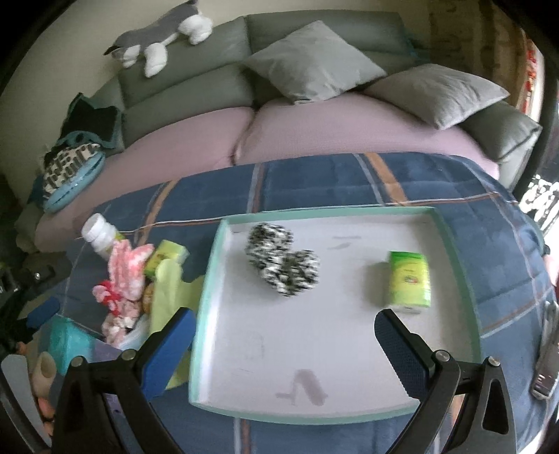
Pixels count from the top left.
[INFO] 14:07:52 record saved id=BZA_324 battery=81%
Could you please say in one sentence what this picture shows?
It shows an open gripper over a plaid-covered table with a white tray and various small items, in front of a cushioned sofa.

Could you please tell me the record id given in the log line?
BZA_324

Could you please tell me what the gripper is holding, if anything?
Nothing; its jaws are empty

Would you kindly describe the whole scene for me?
A table with a blue plaid cloth holds a large white tray, which contains a black-and-white patterned fabric item and a green and yellow box. A pile of colourful items sits to the left of the tray, and dark gripper jaws reach in from the bottom of the view. Behind the table is a sofa with pink seats, a grey-green back and grey cushions, with a grey and white plush toy on top.

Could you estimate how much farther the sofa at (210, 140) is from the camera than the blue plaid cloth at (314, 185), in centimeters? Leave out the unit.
22.8

